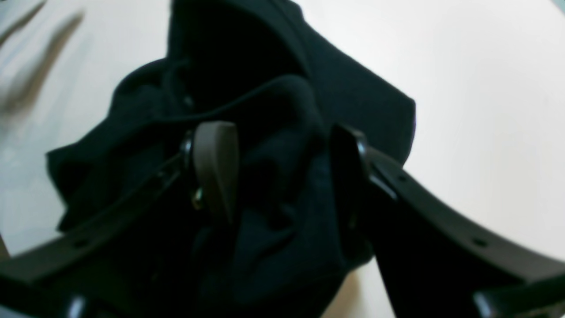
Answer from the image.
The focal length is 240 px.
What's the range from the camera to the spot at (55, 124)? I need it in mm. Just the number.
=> 212
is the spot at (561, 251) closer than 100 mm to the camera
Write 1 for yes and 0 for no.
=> 0
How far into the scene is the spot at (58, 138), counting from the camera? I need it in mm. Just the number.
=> 208
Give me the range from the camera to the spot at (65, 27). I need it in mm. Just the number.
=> 242
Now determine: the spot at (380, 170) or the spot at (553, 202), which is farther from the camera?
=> spot at (553, 202)
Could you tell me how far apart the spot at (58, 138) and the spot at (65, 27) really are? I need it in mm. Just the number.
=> 124
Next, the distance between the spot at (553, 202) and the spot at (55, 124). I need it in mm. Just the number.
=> 442
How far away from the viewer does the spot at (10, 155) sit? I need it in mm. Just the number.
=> 205
